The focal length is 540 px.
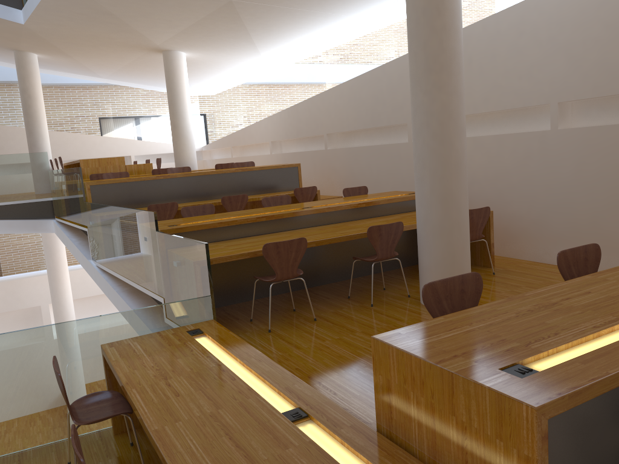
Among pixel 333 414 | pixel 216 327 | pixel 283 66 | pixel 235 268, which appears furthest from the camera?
pixel 283 66

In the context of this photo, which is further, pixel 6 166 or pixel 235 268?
pixel 6 166

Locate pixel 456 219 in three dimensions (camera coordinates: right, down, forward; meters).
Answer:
(1.17, -0.10, 4.28)

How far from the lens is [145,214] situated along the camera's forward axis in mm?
4810

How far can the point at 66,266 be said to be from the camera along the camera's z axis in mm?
11766

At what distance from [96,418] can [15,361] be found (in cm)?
79

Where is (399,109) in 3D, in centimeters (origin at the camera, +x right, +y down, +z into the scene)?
(123, -168, 736)

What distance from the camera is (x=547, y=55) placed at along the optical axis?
5.29 meters

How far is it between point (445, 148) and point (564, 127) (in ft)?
6.34

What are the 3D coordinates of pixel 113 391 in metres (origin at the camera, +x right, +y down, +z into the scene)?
(-1.17, 0.96, 3.21)

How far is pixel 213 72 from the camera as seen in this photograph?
11959 mm

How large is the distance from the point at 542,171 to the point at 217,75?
8.72m

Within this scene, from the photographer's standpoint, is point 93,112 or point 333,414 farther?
point 93,112

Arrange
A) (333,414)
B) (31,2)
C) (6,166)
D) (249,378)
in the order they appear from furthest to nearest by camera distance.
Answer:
(6,166), (31,2), (249,378), (333,414)

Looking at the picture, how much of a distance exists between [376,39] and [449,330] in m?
6.49

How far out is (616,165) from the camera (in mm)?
4854

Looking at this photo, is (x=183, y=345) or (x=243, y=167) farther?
(x=243, y=167)

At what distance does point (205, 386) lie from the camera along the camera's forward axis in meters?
2.66

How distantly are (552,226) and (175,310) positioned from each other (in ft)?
12.9

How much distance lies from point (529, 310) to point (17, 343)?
116 inches

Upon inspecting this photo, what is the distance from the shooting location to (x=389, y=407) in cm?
206

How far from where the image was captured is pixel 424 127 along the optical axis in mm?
4224

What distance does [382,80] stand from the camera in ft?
24.8
